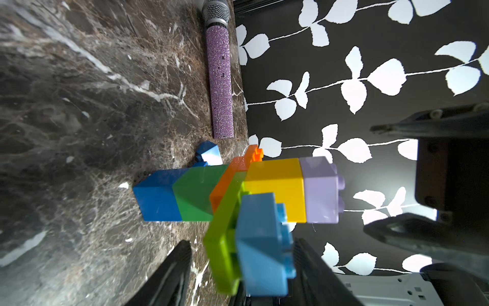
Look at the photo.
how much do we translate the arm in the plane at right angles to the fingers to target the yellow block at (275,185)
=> right by 0.022m, then up by 0.018m
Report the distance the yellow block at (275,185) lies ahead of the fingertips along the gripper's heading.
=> approx. 0.026m
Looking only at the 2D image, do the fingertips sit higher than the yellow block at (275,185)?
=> no
